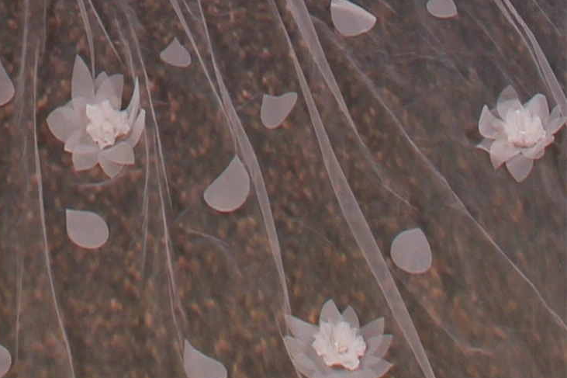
Taking its longest dimension, the sheer petal cutout @ [229, 188] measures about 1.4 inches.
The physical width of the sheer petal cutout @ [229, 188] comes out to 1.0 inches.
The segment joining the flower center @ [340, 345] and the 3d fabric flower @ [98, 121] has a length of 8.7 inches.
The width of the 3d fabric flower @ [98, 121] is 2.6 inches.
To fit around the flower center @ [340, 345], the fingers should spread 1.3 inches.
